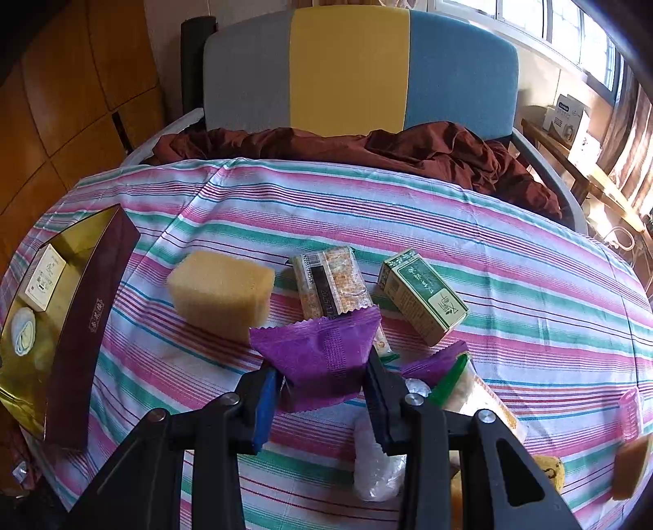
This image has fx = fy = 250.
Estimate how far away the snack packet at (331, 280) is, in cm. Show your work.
Physical size ≈ 4.9 cm
Endpoints: (298, 290), (360, 273)
Apparent size = √((360 − 298)² + (290 − 273)²) = 64 px
Depth = focal length × physical size / apparent size = 250 × 4.9 / 64 = 19.1 cm
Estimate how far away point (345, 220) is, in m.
0.251
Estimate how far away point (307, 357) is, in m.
0.100
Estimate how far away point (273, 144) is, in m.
0.334
